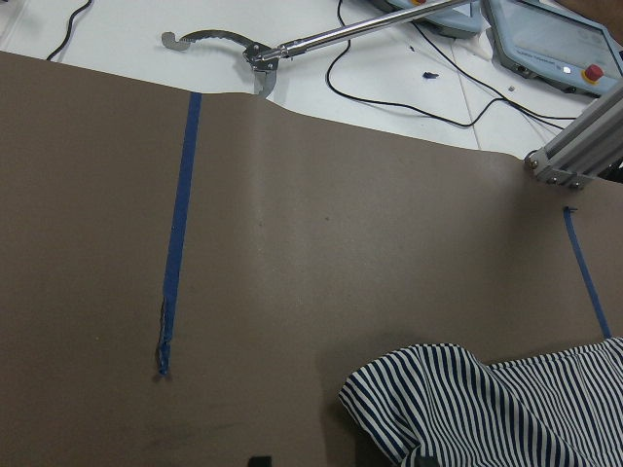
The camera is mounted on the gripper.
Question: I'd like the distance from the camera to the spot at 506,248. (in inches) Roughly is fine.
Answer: Around 17 inches

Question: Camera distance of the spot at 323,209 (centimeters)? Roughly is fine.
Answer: Around 39 centimeters

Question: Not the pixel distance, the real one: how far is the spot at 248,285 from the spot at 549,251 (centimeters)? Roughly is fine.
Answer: Around 31 centimeters

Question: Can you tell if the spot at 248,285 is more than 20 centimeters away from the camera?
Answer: Yes

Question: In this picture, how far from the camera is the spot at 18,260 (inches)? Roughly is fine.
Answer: Around 12 inches

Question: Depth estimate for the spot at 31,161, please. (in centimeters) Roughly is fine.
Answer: Around 33 centimeters

